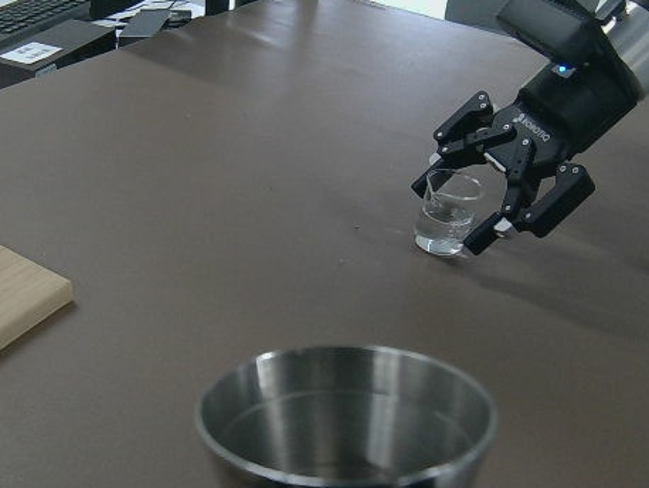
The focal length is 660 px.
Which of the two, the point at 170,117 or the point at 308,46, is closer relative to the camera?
the point at 170,117

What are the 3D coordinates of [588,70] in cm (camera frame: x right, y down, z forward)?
(20.1, -13.2, 52.2)

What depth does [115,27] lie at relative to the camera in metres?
1.144

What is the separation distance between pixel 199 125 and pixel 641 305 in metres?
0.474

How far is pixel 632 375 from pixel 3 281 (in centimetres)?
45.3

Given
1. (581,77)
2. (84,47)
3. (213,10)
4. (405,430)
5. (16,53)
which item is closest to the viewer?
(405,430)

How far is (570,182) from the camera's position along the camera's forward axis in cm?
50.6

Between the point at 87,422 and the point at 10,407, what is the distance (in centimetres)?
4.6

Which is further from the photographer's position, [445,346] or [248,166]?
[248,166]

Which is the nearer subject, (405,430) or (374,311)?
(405,430)

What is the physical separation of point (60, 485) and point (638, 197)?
66.1 centimetres

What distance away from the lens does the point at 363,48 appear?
41.58 inches

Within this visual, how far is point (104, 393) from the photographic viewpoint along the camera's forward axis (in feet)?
1.291

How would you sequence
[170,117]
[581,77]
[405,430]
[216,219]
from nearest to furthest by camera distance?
[405,430] → [581,77] → [216,219] → [170,117]

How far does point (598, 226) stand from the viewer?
68.0 centimetres

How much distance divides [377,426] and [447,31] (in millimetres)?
1097

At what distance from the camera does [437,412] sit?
0.224 metres

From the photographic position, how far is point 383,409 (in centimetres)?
23.0

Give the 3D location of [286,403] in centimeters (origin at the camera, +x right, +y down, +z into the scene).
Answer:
(-1.3, 5.6, 22.9)

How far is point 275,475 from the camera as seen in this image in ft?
0.564

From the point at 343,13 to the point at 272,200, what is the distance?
704 millimetres

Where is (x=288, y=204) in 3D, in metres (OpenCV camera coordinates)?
(-0.034, -0.036, 0.618)

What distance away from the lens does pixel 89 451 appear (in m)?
0.357
